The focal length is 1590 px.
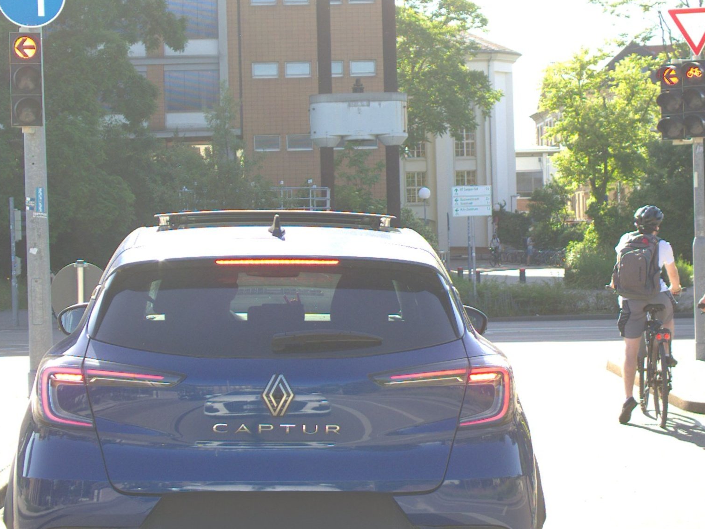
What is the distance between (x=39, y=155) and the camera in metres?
55.0

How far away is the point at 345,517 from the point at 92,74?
50139 millimetres

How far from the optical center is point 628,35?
231ft

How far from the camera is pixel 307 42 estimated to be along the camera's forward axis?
79396 millimetres

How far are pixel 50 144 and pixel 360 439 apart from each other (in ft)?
160

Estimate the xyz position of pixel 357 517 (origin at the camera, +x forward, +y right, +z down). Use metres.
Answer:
(4.89, 0.02, 0.77)

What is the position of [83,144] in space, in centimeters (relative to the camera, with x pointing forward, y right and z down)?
(5234, -887, -390)

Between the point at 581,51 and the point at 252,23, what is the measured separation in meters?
16.5

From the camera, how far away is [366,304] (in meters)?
5.04

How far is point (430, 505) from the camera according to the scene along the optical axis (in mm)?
4879

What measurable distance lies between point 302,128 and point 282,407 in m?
75.1

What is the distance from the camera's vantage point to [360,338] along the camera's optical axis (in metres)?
4.90

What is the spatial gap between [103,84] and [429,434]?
49999 mm

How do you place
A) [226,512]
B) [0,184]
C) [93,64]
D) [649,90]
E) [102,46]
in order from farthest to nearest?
1. [649,90]
2. [102,46]
3. [93,64]
4. [0,184]
5. [226,512]

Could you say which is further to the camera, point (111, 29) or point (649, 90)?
point (649, 90)

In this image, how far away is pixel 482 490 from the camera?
16.1 feet

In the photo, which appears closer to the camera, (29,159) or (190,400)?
(190,400)

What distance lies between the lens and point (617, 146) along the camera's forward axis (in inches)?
3015

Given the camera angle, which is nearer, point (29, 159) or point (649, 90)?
point (29, 159)

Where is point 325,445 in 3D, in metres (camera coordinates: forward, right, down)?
(4.90, -0.08, 0.55)

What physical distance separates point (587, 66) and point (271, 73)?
615 inches

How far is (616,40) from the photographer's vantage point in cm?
7162

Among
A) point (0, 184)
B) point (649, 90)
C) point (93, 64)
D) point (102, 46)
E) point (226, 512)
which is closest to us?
point (226, 512)
